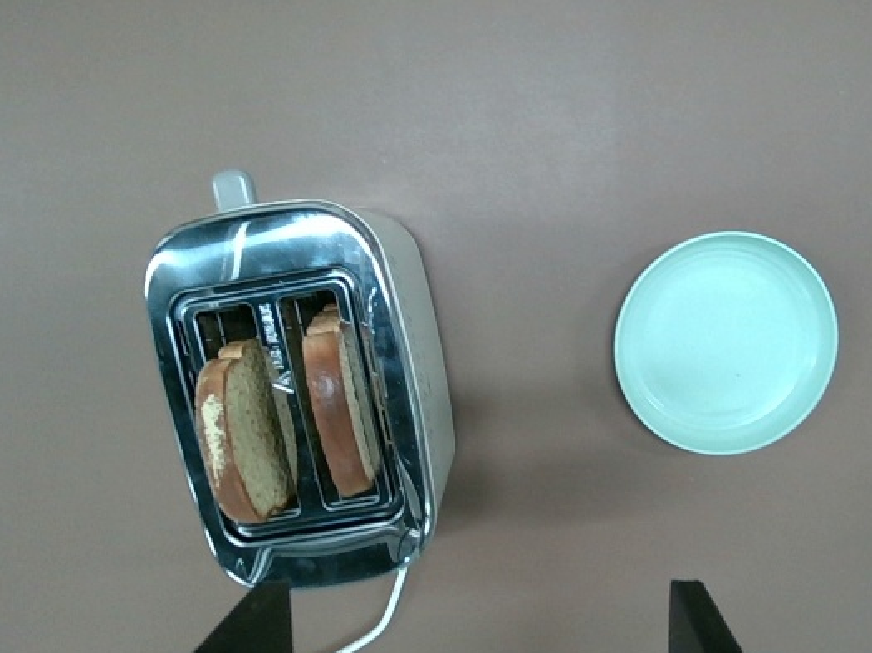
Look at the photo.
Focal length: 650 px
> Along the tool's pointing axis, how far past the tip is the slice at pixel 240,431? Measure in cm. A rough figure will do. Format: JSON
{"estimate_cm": 20}
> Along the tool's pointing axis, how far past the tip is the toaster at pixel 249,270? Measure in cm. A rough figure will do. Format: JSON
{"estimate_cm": 23}
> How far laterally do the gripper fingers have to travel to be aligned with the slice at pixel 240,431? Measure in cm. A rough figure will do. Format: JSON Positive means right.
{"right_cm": -15}
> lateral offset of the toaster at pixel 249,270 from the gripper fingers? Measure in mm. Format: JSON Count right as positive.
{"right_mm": -154}
